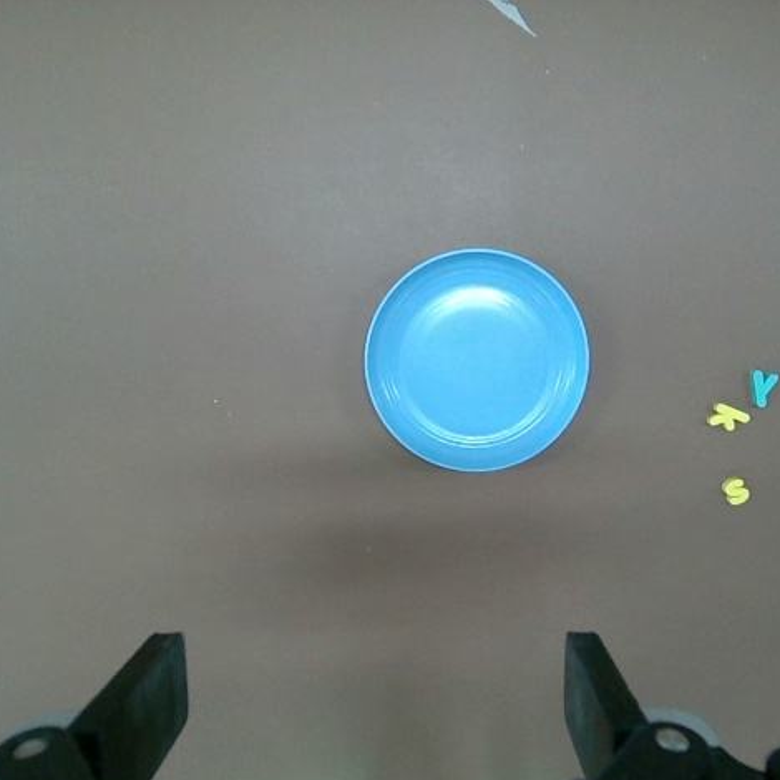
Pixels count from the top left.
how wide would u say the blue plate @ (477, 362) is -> 19.9 cm
